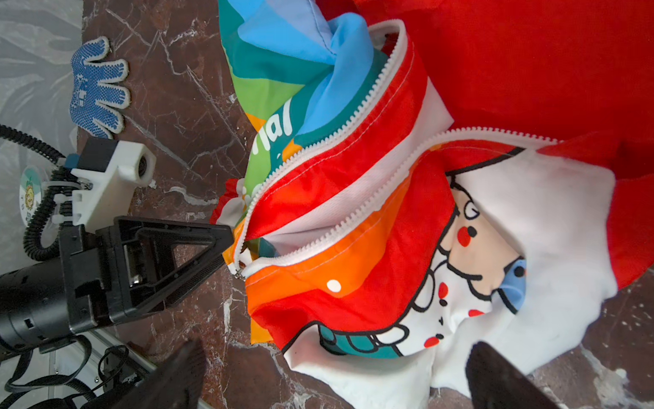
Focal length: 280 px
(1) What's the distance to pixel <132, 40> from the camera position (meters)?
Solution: 0.409 m
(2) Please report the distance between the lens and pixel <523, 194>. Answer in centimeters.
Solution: 17.2 cm
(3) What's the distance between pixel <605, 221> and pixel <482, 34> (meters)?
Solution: 0.124 m
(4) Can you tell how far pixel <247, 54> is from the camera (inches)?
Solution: 9.5 in
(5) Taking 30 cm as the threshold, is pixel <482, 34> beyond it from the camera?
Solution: nope
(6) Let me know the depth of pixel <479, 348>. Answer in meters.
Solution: 0.087 m
